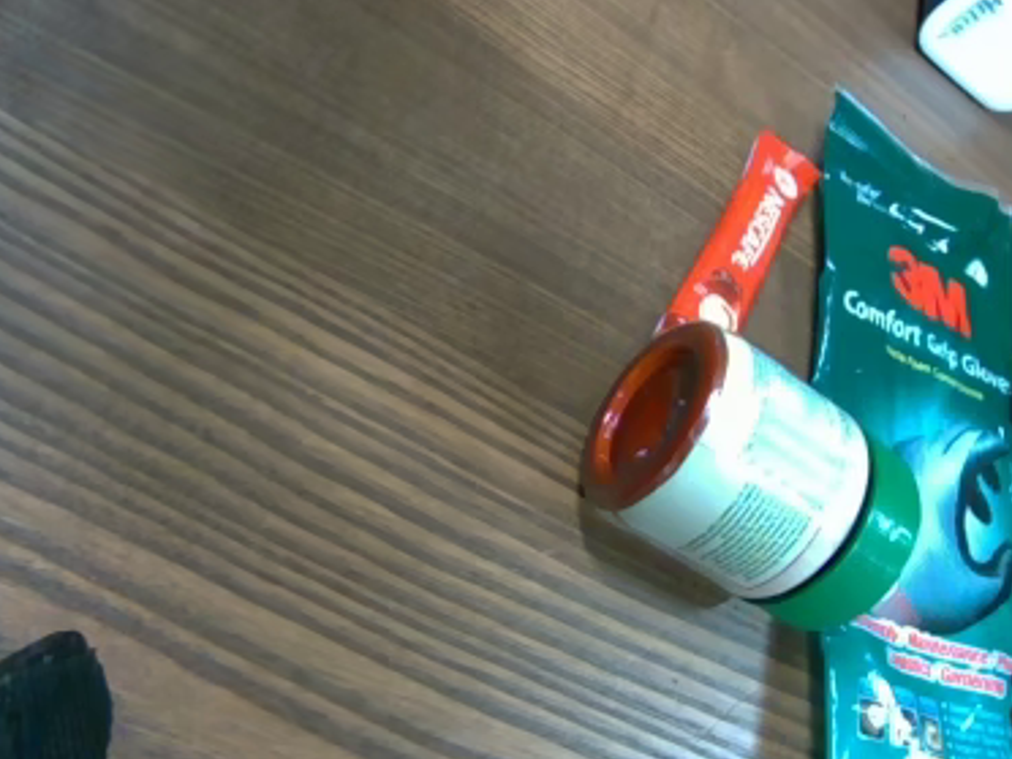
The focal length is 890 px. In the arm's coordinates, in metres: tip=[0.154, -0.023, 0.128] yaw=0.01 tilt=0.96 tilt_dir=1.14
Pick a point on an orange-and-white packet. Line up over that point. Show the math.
Orange-and-white packet: at (716, 295)
Going straight down, the gripper lands at: (244, 693)
Offset right in the image ≈ 0.147 m
Offset up in the image ≈ 0.141 m
Image right, in the arm's axes = (cos(yaw), sin(yaw)) = (cos(0.01), sin(0.01)) = (1.000, 0.010)
Image up, in the arm's axes = (-sin(yaw), cos(yaw)) = (-0.010, 1.000)
Move = offset right · image right + offset up · image up = 0.147 · (1.000, 0.010) + 0.141 · (-0.010, 1.000) = (0.146, 0.142) m
New position = tip + move = (0.154, -0.023) + (0.146, 0.142) = (0.300, 0.119) m
Distance to move = √(0.146² + 0.142²) = 0.204 m
Already lined up (within 0.02 m)? 0.204 ≥ 0.02, so no
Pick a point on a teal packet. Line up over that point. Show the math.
Teal packet: at (918, 287)
Going straight down, the gripper lands at: (244, 693)
Offset right in the image ≈ 0.262 m
Offset up in the image ≈ 0.174 m
Image right, in the arm's axes = (cos(yaw), sin(yaw)) = (cos(0.01), sin(0.01)) = (1.000, 0.010)
Image up, in the arm's axes = (-sin(yaw), cos(yaw)) = (-0.010, 1.000)
Move = offset right · image right + offset up · image up = 0.262 · (1.000, 0.010) + 0.174 · (-0.010, 1.000) = (0.260, 0.177) m
New position = tip + move = (0.154, -0.023) + (0.260, 0.177) = (0.414, 0.154) m
Distance to move = √(0.260² + 0.177²) = 0.315 m
Already lined up (within 0.02 m)? 0.315 ≥ 0.02, so no
